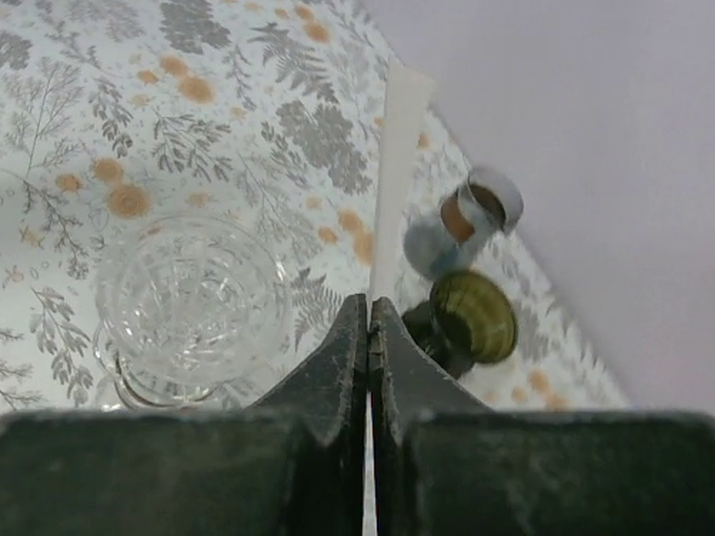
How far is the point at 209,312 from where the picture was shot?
537 millimetres

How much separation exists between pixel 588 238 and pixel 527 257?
89 mm

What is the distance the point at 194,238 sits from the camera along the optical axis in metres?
0.558

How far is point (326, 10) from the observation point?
0.837 metres

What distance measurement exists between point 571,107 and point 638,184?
12.4 centimetres

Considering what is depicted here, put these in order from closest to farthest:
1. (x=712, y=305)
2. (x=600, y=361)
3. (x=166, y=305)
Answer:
(x=166, y=305) < (x=712, y=305) < (x=600, y=361)

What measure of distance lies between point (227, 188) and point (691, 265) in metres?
0.524

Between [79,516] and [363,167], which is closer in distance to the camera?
[79,516]

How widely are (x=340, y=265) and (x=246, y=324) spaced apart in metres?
0.132

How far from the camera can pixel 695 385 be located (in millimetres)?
650

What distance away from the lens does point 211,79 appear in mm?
674

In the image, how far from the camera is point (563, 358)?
0.699m

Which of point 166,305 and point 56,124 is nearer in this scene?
point 166,305

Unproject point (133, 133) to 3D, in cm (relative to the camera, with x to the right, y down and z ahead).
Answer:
(-23.6, -14.2, 59.0)

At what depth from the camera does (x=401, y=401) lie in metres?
0.082

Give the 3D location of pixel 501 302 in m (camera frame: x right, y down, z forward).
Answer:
(0.153, 0.037, 0.589)

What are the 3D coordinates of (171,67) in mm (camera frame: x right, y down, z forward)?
(-219, -237, 656)

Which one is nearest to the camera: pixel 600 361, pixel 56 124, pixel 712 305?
pixel 56 124

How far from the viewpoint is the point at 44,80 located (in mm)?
575

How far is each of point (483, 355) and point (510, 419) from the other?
551mm

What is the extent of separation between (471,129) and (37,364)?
60.9 centimetres

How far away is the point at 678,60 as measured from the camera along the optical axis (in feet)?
1.841

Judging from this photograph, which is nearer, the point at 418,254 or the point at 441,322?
the point at 441,322
